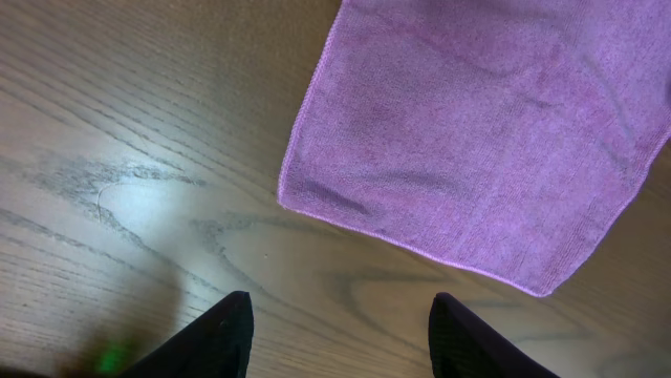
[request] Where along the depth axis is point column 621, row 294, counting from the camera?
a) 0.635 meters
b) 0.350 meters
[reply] b
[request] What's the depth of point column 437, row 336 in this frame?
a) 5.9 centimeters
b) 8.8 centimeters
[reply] b
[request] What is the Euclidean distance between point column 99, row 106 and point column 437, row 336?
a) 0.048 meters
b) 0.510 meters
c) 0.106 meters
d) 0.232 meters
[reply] d
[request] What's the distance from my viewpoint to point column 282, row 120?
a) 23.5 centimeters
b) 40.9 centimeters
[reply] a
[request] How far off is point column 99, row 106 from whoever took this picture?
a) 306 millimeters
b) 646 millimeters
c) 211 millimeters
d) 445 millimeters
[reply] c
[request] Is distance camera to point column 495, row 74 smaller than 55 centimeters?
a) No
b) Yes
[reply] b
